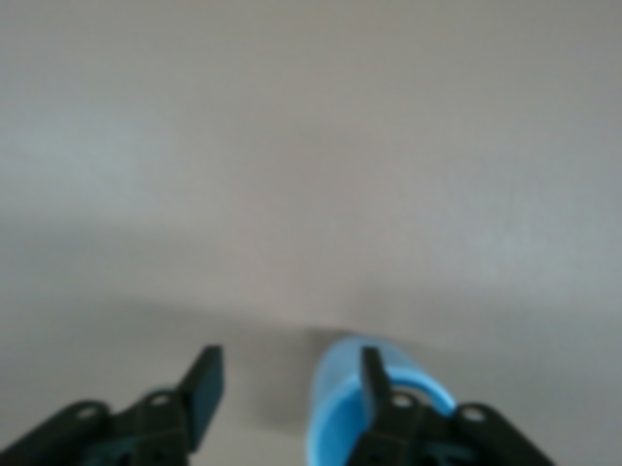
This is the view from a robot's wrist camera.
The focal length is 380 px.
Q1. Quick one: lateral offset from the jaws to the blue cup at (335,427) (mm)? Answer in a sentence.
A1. I need to move sideways to line up with the blue cup at (335,427), and the move is 22mm right.

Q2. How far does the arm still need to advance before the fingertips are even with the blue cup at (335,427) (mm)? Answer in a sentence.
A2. In the gripper's forward direction, the gap from the tips to the blue cup at (335,427) measures 29mm.

